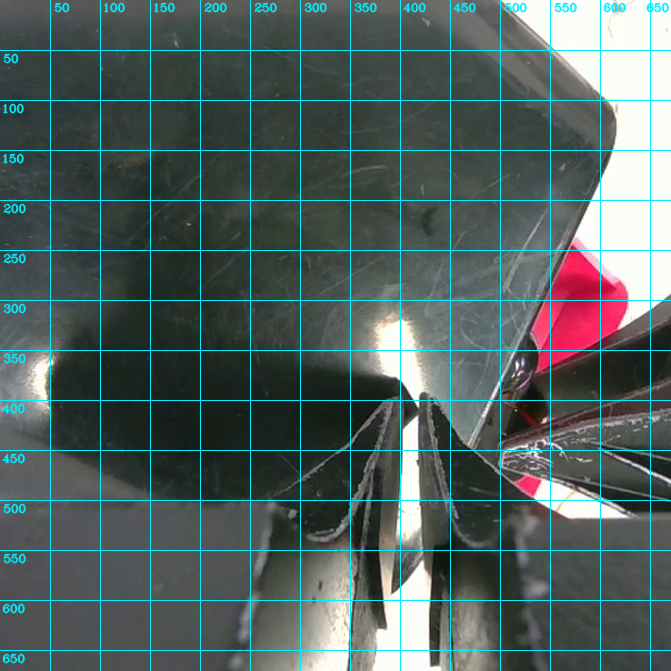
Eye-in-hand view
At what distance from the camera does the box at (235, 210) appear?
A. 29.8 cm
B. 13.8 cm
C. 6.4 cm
B. 13.8 cm
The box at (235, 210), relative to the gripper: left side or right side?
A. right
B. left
B. left
